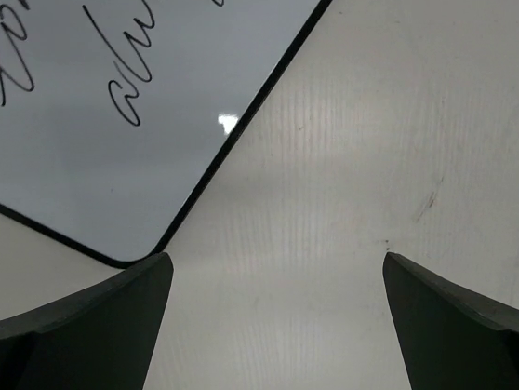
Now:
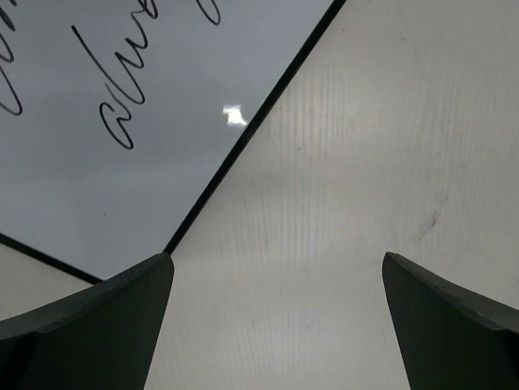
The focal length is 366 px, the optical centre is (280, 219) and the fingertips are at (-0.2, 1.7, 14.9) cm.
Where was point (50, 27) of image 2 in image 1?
[61, 5]
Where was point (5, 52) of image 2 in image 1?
[18, 30]
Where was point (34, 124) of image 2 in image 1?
[43, 106]
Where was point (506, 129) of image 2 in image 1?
[498, 111]
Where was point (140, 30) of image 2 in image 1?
[148, 10]
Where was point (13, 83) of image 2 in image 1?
[26, 60]
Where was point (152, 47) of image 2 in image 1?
[158, 27]
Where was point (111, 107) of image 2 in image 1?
[119, 84]
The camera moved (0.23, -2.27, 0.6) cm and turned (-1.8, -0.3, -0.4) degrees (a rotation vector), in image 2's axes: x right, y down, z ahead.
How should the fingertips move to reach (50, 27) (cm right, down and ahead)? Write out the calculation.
In image 1: (61, 5)
Lens distortion: small
With the camera's turn undone = (61, 5) rotated by (1.8, 0.3, 0.4) degrees = (61, -12)
Shift in y = -12 − 27 = -39 px
Pixels from centre = -12 − 219 = -231 px
Depth = (focal length × move down − pixels from centre × move ahead) ÷ shift = (366 × (-2.27) − (-231) × 0.6) ÷ (-39) = (-830.82 − (-138.6)) ÷ (-39) = -692.22 ÷ (-39) = 17.7 cm
Right of the camera ≈ -11.3 cm
Down from the camera ≈ -9.4 cm
From the fingertips = (right, down, depth) − fingertips = (-11.3, -9.4, 17.7) − (-0.2, 1.7, 14.9) = (-11.1, -11.1, 2.8) cm
Between the fingers? no
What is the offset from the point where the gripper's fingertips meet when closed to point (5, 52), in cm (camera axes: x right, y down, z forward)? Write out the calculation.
In image 1: (18, 30)
Lens distortion: small
With the camera's turn undone = (18, 30) rotated by (1.8, 0.3, 0.4) degrees = (18, 14)
Shift in y = 14 − 52 = -38 px
Pixels from centre = 14 − 219 = -205 px
Depth = (focal length × move down − pixels from centre × move ahead) ÷ shift = (366 × (-2.27) − (-205) × 0.6) ÷ (-38) = (-830.82 − (-123)) ÷ (-38) = -707.82 ÷ (-38) = 18.6 cm
Right of the camera ≈ -14.2 cm
Down from the camera ≈ -8.6 cm
From the fingertips = (right, down, depth) − fingertips = (-14.2, -8.6, 18.6) − (-0.2, 1.7, 14.9) = (-14.0, -10.3, 3.7) cm
Between the fingers? no
